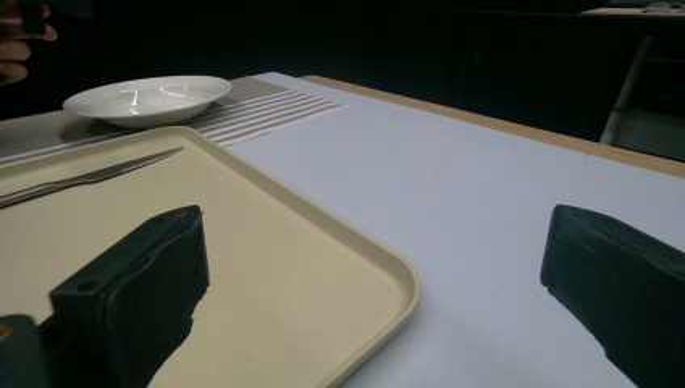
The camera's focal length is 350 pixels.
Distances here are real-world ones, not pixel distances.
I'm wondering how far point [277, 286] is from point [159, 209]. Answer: About 0.141 meters apart.
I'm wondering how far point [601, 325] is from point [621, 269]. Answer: About 0.014 meters apart.
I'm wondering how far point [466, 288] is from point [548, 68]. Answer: About 1.396 meters apart.
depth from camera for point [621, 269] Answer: It's roughly 0.066 meters from the lens.
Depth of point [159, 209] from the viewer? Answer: 0.287 meters.
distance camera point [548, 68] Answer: I'd estimate 1.303 meters.
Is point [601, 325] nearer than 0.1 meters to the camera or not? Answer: Yes.
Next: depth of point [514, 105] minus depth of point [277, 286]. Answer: by 1.177 meters
